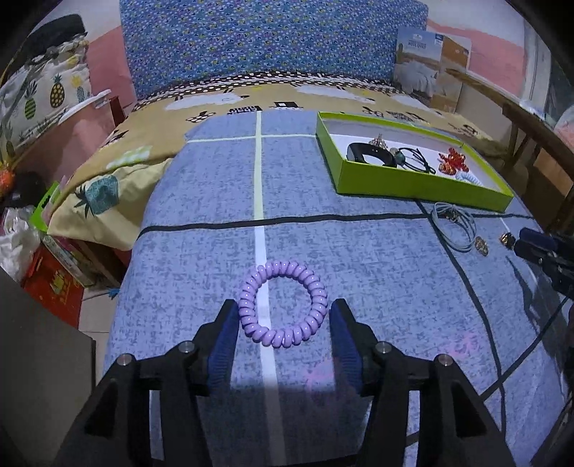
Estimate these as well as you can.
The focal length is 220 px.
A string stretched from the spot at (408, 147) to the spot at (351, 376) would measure 0.336m.
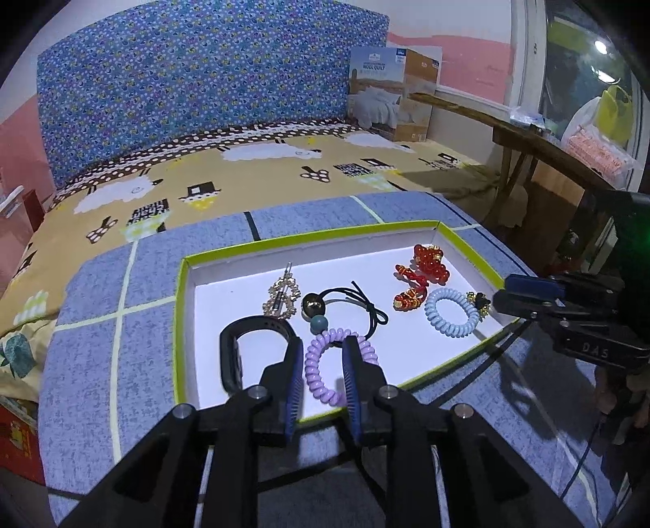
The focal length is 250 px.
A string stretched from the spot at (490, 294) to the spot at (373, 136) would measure 1.134m.
